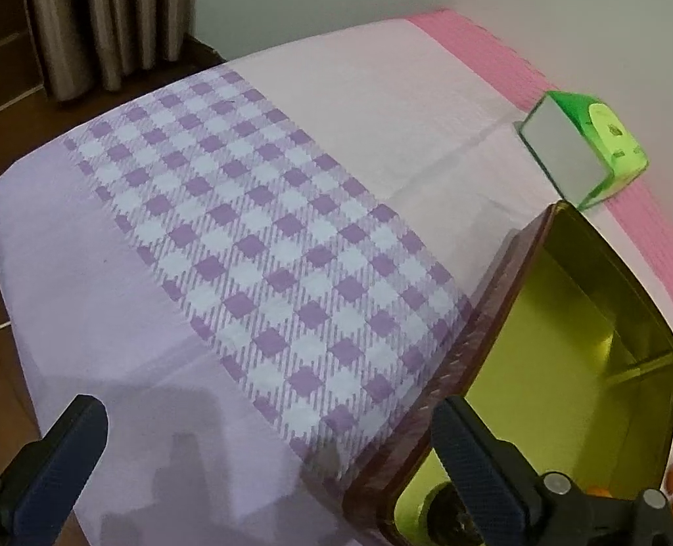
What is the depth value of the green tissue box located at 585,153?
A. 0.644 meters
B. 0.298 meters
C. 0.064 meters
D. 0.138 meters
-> B
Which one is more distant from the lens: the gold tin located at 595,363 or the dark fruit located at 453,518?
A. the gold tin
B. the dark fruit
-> A
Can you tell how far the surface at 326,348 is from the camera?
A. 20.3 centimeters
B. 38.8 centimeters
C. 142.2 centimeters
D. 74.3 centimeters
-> A
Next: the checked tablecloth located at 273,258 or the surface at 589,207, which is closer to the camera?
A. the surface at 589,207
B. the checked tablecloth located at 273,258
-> B
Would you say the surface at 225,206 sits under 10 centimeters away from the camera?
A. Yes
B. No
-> B
